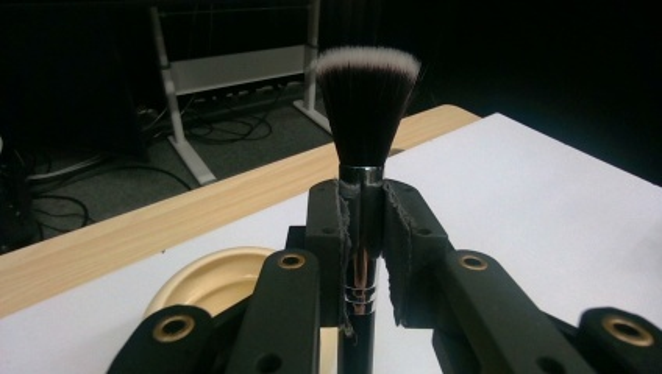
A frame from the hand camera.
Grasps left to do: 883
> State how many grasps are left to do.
883 grasps
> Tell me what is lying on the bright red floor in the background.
The floor is dark grey, not red; cables lie on it.
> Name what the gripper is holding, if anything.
A black makeup brush with white-tipped bristles.
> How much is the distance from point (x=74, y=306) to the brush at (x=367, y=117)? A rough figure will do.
12 inches
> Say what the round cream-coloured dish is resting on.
The dish is resting on the white surface covering the table.
